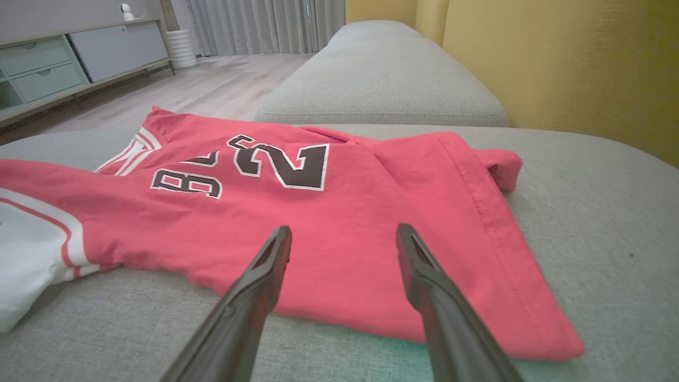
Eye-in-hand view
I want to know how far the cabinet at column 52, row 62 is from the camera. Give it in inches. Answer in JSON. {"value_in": 59.5}
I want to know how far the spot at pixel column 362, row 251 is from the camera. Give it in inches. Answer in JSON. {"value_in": 6.6}
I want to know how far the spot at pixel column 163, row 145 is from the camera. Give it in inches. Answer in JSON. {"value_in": 11.8}
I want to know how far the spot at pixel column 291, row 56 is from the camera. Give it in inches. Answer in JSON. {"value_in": 118.8}
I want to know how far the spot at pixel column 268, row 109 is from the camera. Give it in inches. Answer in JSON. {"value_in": 22.0}
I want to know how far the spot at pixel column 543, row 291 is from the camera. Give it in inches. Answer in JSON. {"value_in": 5.5}
